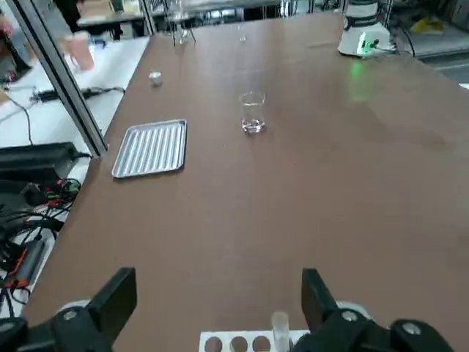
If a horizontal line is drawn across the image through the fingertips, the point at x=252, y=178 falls above it.
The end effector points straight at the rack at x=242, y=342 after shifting 1.3 centimetres right and 18.6 centimetres down.
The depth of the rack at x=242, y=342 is 36.8 centimetres.
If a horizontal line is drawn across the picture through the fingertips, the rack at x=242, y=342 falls below it.
